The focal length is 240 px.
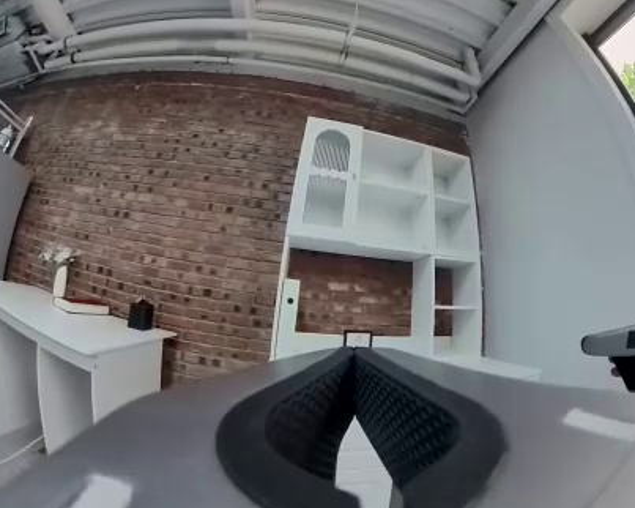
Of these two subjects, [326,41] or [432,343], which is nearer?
[432,343]

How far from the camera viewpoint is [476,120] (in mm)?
1572

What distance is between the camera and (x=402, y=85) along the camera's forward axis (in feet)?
4.804

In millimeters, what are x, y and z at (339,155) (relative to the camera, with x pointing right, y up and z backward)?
(101, 493, -1123)

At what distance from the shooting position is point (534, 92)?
0.976 metres

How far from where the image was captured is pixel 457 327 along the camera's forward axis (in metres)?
1.178

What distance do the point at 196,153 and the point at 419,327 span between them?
5.474 ft

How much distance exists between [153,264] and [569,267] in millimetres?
2251

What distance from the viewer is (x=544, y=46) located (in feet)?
2.668

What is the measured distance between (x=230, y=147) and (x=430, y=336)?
1.578 meters

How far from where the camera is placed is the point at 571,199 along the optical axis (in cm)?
81.2

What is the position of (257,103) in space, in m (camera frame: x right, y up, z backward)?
(-0.459, 1.057, -1.512)

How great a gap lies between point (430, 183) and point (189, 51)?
1.956 metres

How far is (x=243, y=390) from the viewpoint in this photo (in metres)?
0.075

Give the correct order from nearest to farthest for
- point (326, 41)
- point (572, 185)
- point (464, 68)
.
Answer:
point (572, 185), point (326, 41), point (464, 68)

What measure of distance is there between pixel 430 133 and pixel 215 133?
1624 mm

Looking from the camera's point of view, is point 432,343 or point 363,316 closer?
point 432,343

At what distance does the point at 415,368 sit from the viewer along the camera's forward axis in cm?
8.4

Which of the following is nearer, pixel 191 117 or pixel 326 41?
pixel 326 41

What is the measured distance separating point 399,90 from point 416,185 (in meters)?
0.849

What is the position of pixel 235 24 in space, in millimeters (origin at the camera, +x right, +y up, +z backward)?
(-589, 1421, -1112)

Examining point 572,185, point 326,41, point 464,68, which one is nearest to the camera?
point 572,185

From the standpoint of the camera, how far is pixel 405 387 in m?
0.073
